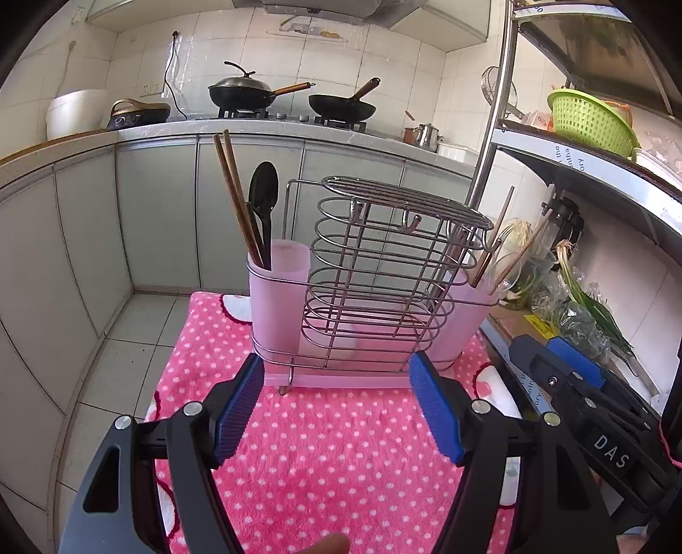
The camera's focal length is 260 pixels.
- Robot gripper fingers open to 2.7 cm: is the pink holder located at (278, 291) too wide to fit between them? (Y/N)
- Y
- For reaching the pink dotted cloth located at (320, 462), does the pink holder located at (278, 291) go up or down in the picture?
- down
- What displacement of the pink holder located at (278, 291), in camera-frame left/right, up/down and forward/back, would make it coincide with the black spoon located at (264, 189)?
- 2 cm to the left, 10 cm up, 0 cm forward
